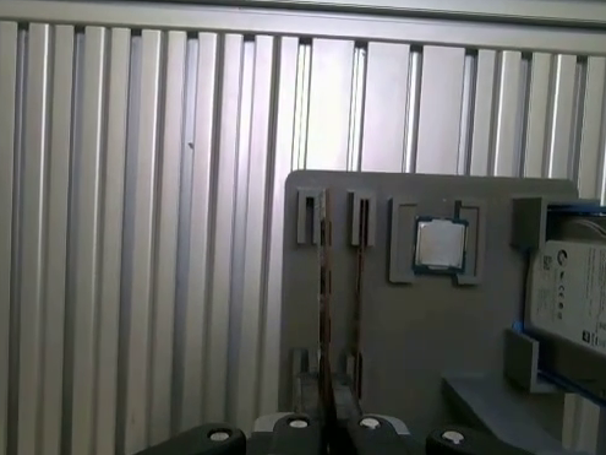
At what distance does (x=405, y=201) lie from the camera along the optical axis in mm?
325

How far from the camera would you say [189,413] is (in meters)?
0.344

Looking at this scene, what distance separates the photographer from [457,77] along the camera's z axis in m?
0.343

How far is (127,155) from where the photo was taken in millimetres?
338

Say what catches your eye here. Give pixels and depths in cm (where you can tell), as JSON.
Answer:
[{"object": "grey parts holder", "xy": [410, 342], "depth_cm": 33.9}, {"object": "ram", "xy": [322, 304]}]

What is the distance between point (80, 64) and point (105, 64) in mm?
20

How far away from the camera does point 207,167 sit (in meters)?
0.340

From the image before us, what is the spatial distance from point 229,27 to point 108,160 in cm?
12.5

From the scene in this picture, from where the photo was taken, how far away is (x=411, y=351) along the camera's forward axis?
33.9 centimetres

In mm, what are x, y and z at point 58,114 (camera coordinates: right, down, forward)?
(-172, -79, 335)

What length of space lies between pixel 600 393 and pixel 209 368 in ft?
0.794

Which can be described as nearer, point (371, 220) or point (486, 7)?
point (371, 220)

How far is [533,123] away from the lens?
34.6 cm

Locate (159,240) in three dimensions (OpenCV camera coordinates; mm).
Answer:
(-102, 10, 340)

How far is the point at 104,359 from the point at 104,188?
0.123 metres

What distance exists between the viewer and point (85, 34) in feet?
1.114

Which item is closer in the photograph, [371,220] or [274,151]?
[371,220]
